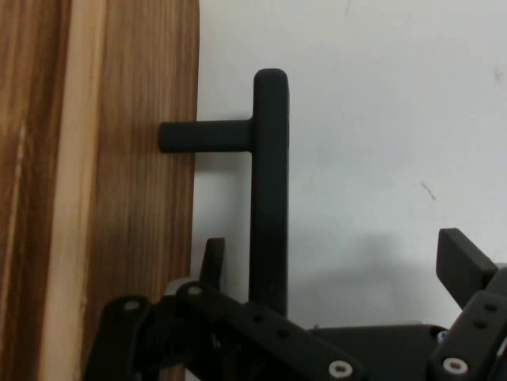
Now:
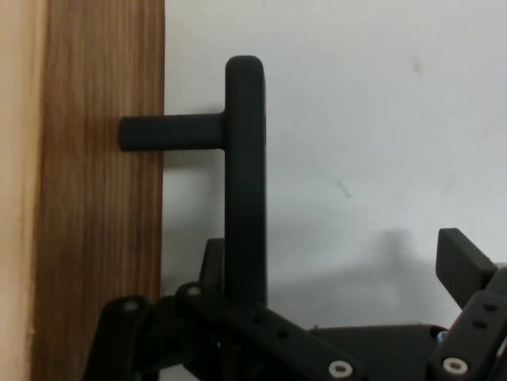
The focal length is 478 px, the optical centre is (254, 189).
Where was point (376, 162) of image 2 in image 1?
[464, 167]
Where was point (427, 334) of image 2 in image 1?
on the gripper
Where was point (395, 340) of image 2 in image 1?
on the gripper
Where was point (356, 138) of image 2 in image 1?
[443, 144]
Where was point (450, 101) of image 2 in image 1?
out of view
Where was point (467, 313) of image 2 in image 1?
on the gripper
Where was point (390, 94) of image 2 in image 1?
[476, 102]
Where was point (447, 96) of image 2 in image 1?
out of view
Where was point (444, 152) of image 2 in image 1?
out of view
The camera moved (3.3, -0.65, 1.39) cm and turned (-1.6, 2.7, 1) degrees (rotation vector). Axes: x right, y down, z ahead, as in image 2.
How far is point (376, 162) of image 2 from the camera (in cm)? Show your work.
Match in image 1: (464, 167)
Lens distortion: small
Without the rotation = (464, 167) rotated by (1.6, -2.7, -1) degrees = (437, 151)
Parallax in x = 437 - 376 = 61 px
Pixels from centre = 437 - 254 = 183 px
Depth = (focal length * move right - pixels from centre * move ahead) / parallax = (478 * 3.3 - 183 * 1.39) / 61 = (1577.4 - 254.37) / 61 = 1323.03 / 61 = 21.7 cm
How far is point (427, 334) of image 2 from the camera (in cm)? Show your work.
Match in image 1: it moves with the camera, so can't triangulate
Depth by eye ~ 11.5 cm
